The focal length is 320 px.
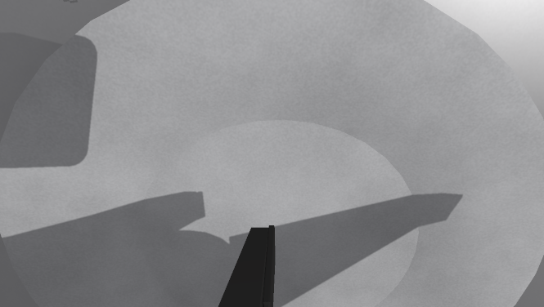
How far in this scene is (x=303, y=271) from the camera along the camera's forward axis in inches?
5.41

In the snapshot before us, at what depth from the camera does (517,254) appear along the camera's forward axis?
0.384 ft

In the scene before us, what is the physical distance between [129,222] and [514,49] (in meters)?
0.146

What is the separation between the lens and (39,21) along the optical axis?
3.94 inches

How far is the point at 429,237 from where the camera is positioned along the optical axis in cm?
12.5

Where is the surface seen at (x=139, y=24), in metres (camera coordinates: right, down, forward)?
(-0.034, -0.033, 0.085)

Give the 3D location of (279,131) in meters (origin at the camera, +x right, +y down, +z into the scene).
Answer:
(0.003, -0.007, 0.109)

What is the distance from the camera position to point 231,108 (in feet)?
0.337

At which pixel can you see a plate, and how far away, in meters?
(291, 141), 0.110 meters

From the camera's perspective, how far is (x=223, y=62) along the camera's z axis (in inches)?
3.62

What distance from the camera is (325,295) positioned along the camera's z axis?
144 millimetres

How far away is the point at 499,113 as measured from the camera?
0.305 feet

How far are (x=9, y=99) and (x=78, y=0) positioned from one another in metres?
0.043

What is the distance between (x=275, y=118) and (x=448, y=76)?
0.053 meters
